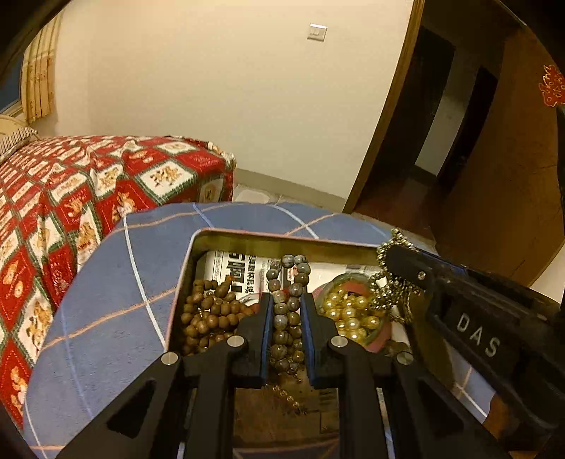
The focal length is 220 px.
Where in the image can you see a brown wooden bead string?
(208, 318)

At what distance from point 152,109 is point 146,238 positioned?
1.51m

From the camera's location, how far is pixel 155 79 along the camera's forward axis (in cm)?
93.5

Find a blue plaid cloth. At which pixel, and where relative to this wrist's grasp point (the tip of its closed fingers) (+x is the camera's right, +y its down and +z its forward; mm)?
(113, 304), offset (-145, 17, 7)

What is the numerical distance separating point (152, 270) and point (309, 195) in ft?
4.26

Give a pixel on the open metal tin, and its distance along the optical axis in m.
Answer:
(268, 236), 0.171 m

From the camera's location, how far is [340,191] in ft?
4.40

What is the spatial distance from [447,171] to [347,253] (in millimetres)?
3309

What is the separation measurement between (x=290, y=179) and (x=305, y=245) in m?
1.24

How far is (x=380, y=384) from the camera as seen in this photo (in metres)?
0.06

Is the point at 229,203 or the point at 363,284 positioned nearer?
the point at 363,284

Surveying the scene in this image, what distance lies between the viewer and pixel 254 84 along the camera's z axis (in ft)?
3.14

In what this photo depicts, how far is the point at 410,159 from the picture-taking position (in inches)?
96.54

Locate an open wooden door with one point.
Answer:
(501, 184)

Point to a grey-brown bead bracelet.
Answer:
(288, 282)

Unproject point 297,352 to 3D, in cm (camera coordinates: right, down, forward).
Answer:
(0.8, 6.4, 11.6)

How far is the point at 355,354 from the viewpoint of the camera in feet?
0.23

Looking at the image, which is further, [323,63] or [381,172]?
[381,172]

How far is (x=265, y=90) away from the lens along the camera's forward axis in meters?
0.98

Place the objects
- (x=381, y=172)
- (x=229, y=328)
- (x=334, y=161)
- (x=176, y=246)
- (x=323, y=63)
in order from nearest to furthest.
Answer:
(x=229, y=328)
(x=176, y=246)
(x=323, y=63)
(x=334, y=161)
(x=381, y=172)

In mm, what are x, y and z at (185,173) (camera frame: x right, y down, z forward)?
(-164, -116, 319)

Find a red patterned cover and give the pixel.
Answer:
(71, 191)

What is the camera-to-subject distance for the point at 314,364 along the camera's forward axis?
71 millimetres
